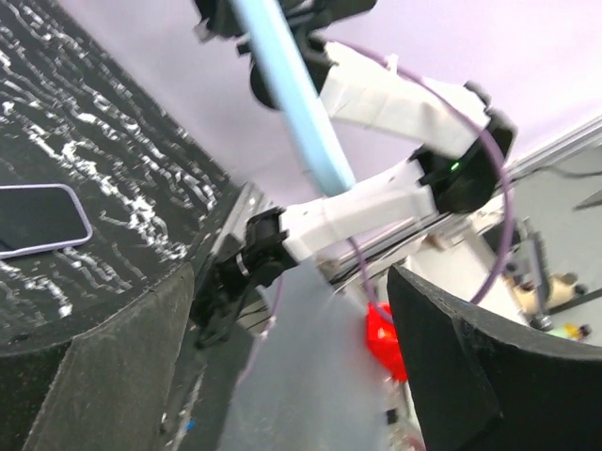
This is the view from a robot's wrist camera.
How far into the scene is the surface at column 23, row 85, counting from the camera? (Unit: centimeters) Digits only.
47.5
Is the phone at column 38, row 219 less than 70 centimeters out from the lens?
Yes.
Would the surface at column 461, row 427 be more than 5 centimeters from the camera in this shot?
Yes.
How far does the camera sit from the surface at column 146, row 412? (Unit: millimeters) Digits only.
104
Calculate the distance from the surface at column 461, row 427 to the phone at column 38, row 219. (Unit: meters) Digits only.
0.443
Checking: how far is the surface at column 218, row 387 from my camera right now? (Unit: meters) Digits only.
0.472
